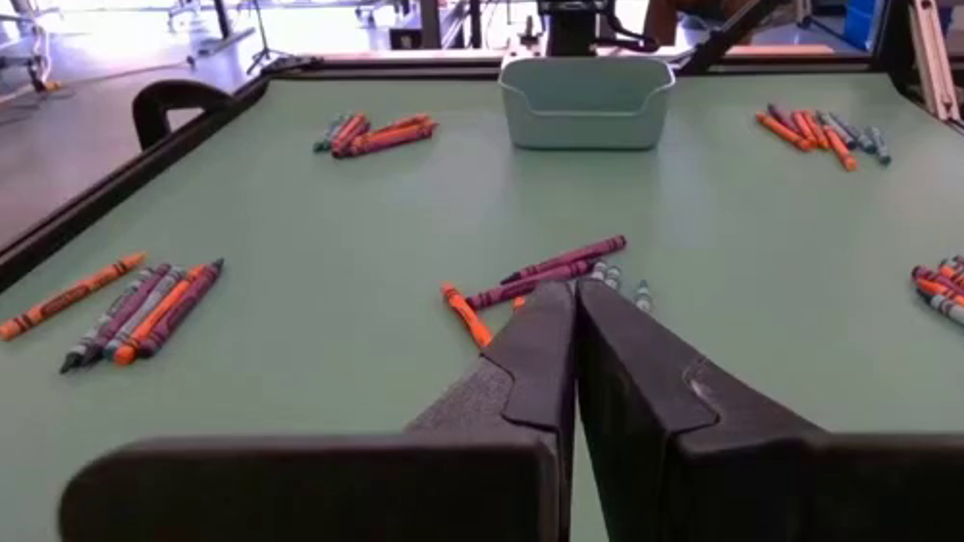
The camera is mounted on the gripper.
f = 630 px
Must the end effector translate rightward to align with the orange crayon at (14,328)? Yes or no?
no
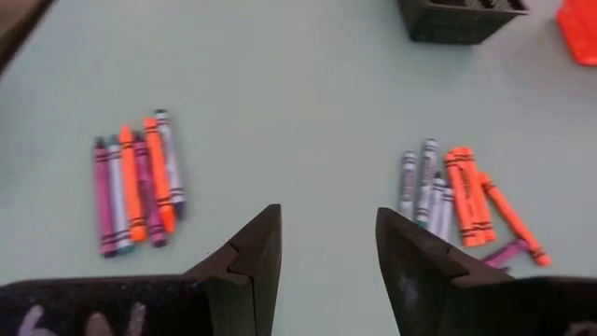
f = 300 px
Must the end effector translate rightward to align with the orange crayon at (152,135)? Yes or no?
no
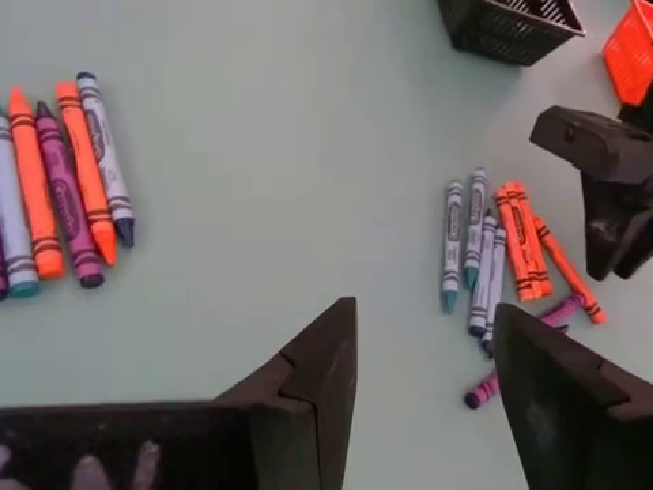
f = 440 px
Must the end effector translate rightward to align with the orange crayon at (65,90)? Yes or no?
no
